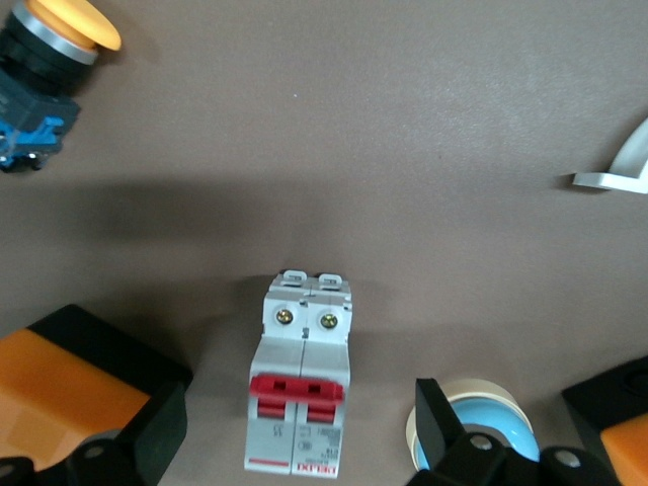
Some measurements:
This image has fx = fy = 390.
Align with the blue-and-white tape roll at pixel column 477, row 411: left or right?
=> right
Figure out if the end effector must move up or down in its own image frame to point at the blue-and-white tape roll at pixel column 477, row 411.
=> down
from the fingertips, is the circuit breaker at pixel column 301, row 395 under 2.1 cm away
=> No.
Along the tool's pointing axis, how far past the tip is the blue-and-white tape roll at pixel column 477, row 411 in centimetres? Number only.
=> 1.8
